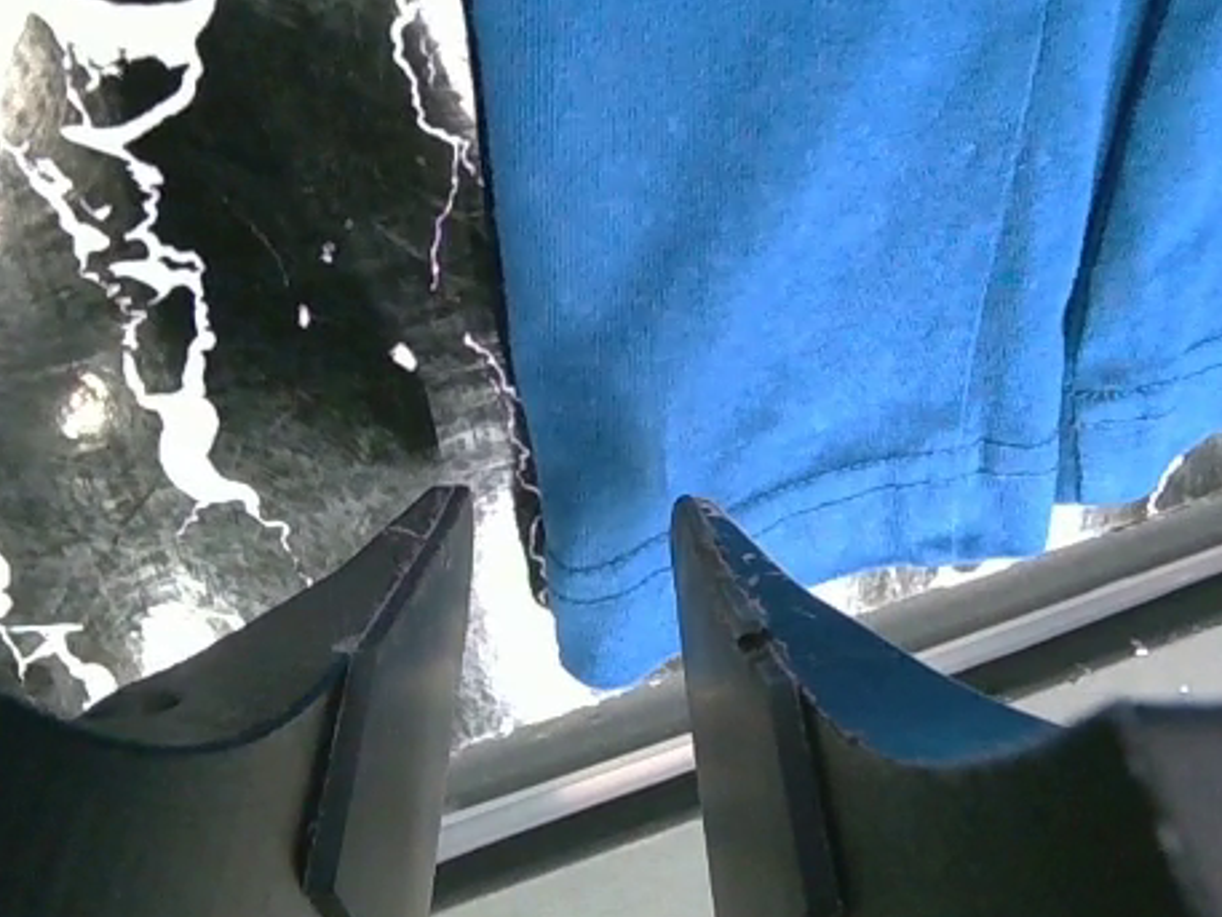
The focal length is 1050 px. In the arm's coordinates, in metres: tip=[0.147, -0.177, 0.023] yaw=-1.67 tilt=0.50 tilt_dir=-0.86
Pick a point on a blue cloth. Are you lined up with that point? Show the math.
Blue cloth: at (958, 100)
Spot straight below the gripper: (555, 492)
Gap right in the picture ≈ 0.062 m
Gap up in the picture ≈ 0.053 m
Picture right, in the arm's axes = (cos(yaw), sin(yaw)) = (cos(-1.67), sin(-1.67)) = (-0.099, -0.995)
Picture up, in the arm's axes = (-sin(yaw), cos(yaw)) = (0.995, -0.099)
Move = gap right × picture right + gap up × picture up = 0.062 × (-0.099, -0.995) + 0.053 × (0.995, -0.099) = (0.047, -0.067) m
New position = tip + move = (0.147, -0.177) + (0.047, -0.067) = (0.194, -0.244) m
Length of the move = √(0.047² + (-0.067)²) = 0.082 m
Lined up (within 0.02 m)? 0.082 ≥ 0.02, so no
